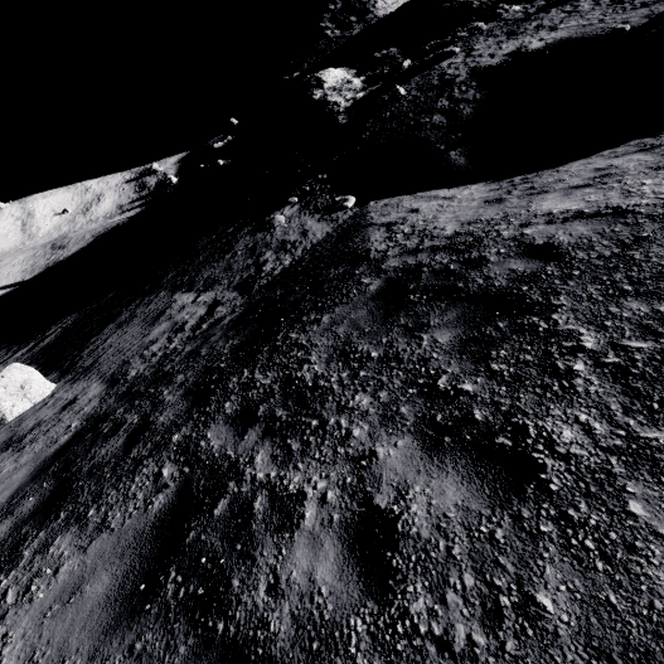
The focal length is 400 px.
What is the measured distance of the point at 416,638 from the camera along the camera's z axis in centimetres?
213

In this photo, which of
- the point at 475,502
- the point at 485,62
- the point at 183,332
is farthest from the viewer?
the point at 485,62

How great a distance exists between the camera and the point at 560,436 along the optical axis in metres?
2.79

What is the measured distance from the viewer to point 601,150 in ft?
30.6

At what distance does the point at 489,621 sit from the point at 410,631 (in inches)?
16.6

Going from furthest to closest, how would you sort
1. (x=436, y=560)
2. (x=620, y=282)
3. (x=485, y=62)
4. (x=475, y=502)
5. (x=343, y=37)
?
(x=343, y=37)
(x=485, y=62)
(x=620, y=282)
(x=475, y=502)
(x=436, y=560)

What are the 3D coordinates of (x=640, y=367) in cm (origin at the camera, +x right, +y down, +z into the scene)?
(229, 26, 302)

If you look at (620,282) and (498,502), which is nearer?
(498,502)

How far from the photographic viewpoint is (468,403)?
3.40m

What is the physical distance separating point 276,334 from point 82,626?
4197mm

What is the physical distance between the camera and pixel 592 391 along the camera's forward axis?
118 inches

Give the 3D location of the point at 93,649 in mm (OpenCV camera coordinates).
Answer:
(-1717, 2289, 2853)

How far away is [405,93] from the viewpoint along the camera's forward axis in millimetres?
20431

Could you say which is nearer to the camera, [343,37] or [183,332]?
[183,332]

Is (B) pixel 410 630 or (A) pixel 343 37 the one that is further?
(A) pixel 343 37

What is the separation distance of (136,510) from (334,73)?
97.6ft

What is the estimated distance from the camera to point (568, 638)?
1.88 metres

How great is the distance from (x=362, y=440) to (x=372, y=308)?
2583 millimetres

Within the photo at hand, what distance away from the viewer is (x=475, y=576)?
2264mm

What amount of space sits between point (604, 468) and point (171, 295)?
12.9m

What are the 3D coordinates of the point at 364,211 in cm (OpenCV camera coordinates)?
(103, -381, 1278)

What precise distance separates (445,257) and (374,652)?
17.0 ft

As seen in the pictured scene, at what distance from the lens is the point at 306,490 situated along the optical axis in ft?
10.9
